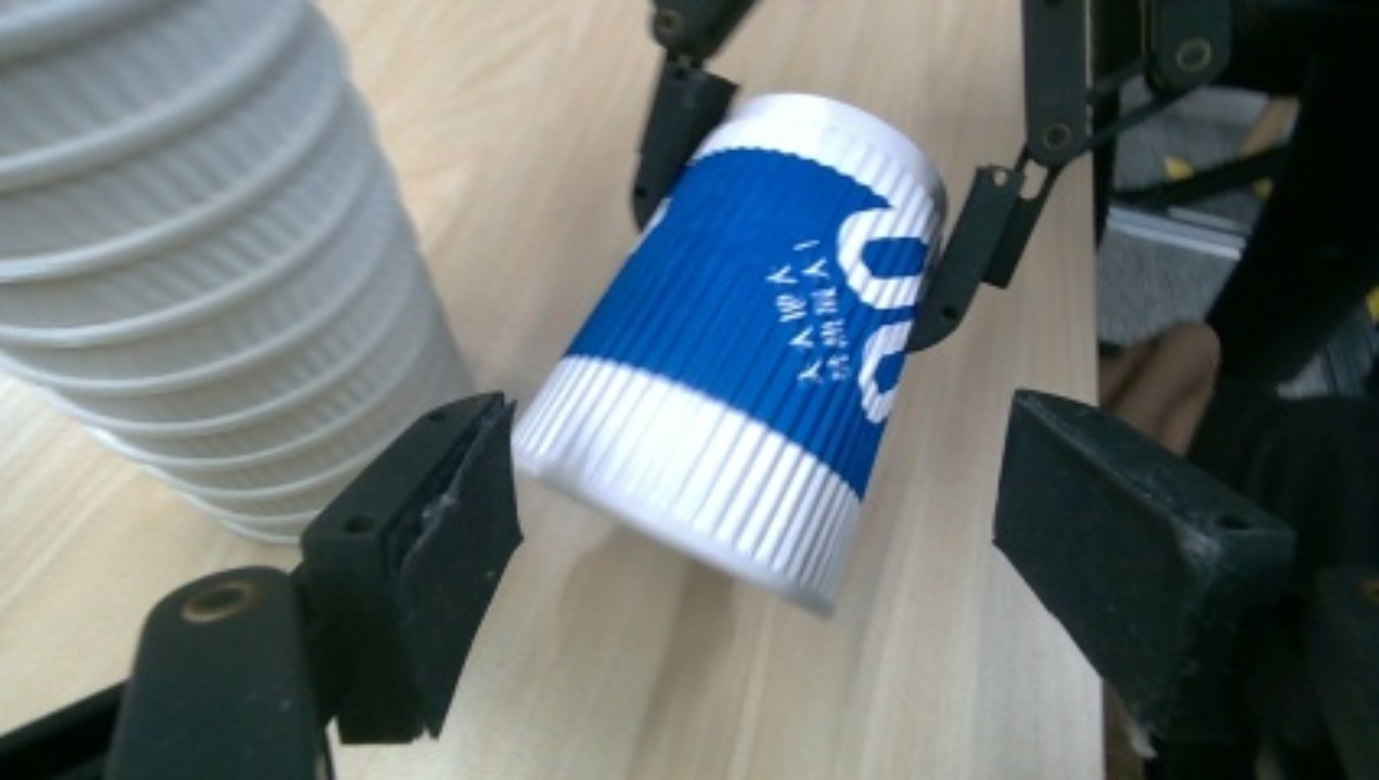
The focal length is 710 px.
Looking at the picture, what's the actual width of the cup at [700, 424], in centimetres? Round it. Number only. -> 6
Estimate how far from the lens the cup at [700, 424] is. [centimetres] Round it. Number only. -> 11
